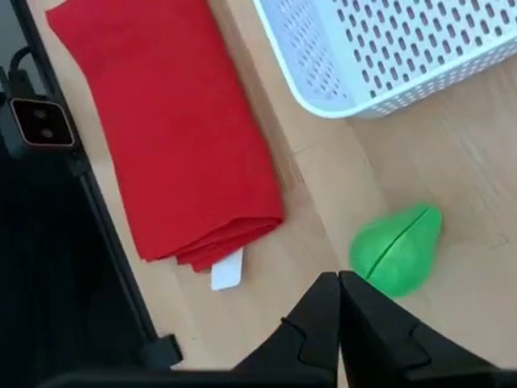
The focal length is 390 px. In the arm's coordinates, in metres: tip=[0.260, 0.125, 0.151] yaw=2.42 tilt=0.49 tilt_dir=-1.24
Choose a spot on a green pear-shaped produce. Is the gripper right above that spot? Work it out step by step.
Green pear-shaped produce: at (395, 243)
Going straight down, the gripper lands at: (410, 226)
Gap right in the picture ~ -0.007 m
Gap up in the picture ~ -0.009 m
Picture right, in the arm's axes = (cos(yaw), sin(yaw)) = (cos(2.42), sin(2.42)) = (-0.751, 0.661)
Picture up, in the arm's axes = (-sin(yaw), cos(yaw)) = (-0.661, -0.751)
Move = gap right * picture right + gap up * picture up = -0.007 * (-0.751, 0.661) + (-0.009) * (-0.661, -0.751) = (0.011, 0.002) m
Goal = tip + move = (0.260, 0.125) + (0.011, 0.002) = (0.271, 0.127) m
Distance to move = sqrt(0.011**2 + 0.002**2) = 0.011 m
Lined up (within 0.02 m)? 0.011 < 0.02, so yes
